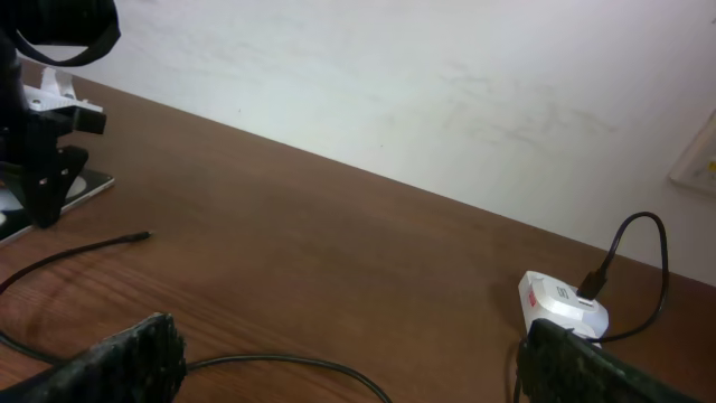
(1) What's the extra depth of the spot at (695, 175) beyond the white adapter near (566, 302) (cm)? Roughly is fine.
Solution: Along the optical axis, the spot at (695, 175) is offset behind the white adapter near (566, 302) by 18 cm.
(2) Estimate the camera's range to the white wall near (392, 78). Use cm. Roughly is fine.
Solution: Along the camera's viewing axis, the white wall near (392, 78) is 57 cm out.
(3) What distance separates the spot at (407, 331) from the camera (cm)? Roughly is fine.
Solution: The estimated depth of the spot at (407, 331) from the camera is 34 cm.
(4) distance from camera to the spot at (471, 65) (cm)? Roughly is fine.
Solution: The depth of the spot at (471, 65) is 54 cm.
